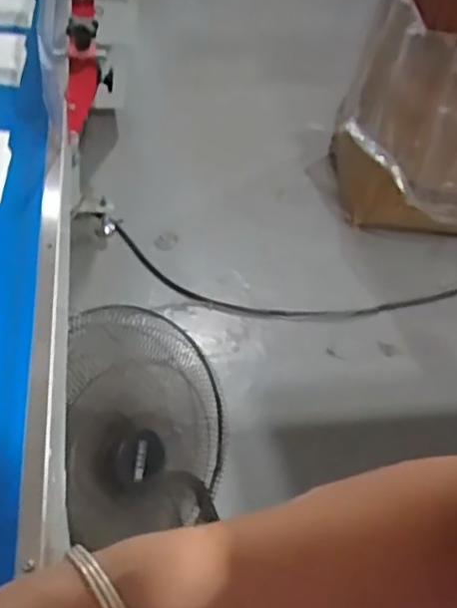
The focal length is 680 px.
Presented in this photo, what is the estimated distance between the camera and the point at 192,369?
1277mm

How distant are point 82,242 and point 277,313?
1.842 ft

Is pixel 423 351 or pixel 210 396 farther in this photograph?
pixel 423 351

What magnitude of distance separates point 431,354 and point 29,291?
1370mm

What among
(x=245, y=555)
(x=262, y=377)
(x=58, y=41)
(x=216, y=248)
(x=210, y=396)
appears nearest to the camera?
(x=245, y=555)

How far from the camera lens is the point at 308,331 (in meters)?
1.789

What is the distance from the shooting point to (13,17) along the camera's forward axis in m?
1.040

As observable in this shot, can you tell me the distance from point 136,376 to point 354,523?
936 mm

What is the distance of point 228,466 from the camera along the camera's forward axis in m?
1.625

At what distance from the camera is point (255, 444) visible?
1617 mm

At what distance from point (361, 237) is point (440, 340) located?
0.397 metres

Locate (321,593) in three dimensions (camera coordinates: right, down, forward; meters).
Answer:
(0.050, 0.155, 0.374)

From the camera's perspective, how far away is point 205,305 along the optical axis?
1804 millimetres

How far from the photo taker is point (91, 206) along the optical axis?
6.407 feet

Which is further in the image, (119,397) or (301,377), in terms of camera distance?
(301,377)

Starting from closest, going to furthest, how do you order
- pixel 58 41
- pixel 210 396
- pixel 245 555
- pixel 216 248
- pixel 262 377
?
pixel 245 555 → pixel 58 41 → pixel 210 396 → pixel 262 377 → pixel 216 248

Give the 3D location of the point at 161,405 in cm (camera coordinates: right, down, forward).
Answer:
(-13.2, 19.8, 133.8)

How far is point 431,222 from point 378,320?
1.407 ft

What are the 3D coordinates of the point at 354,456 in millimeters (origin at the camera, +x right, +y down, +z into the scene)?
(295, 356, 1629)

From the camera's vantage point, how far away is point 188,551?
0.364 metres

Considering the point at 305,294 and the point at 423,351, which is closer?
the point at 423,351

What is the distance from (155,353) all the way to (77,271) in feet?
1.975

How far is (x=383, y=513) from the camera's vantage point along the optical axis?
1.233ft
